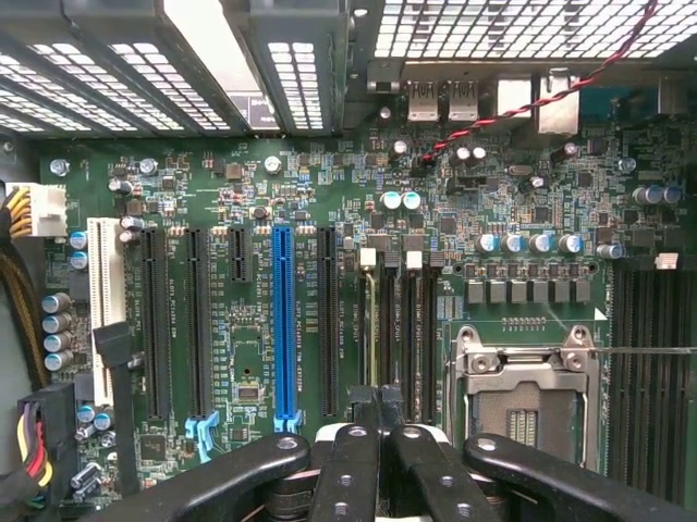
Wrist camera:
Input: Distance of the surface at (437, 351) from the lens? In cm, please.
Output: 21.1cm
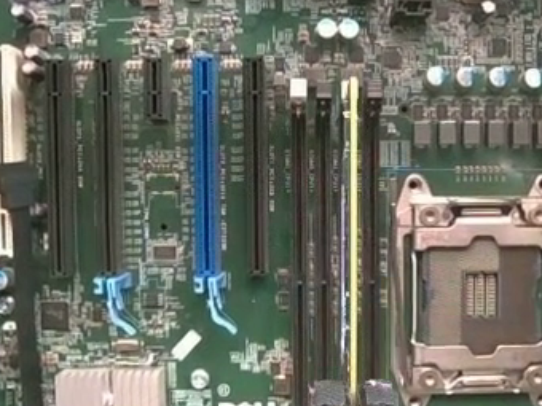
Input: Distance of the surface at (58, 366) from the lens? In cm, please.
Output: 27.5cm
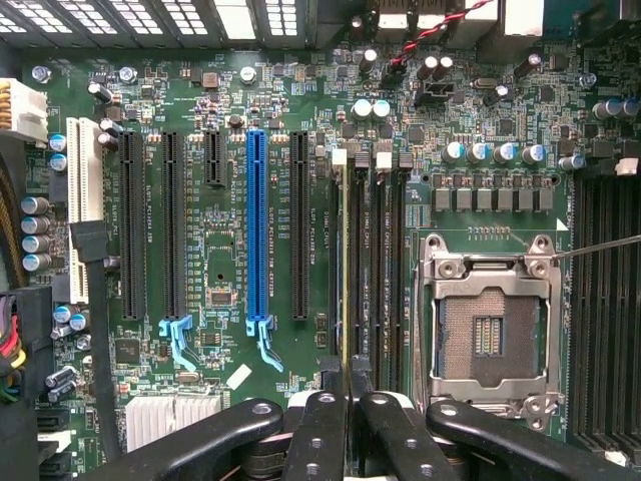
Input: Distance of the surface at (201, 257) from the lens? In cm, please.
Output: 19.8cm
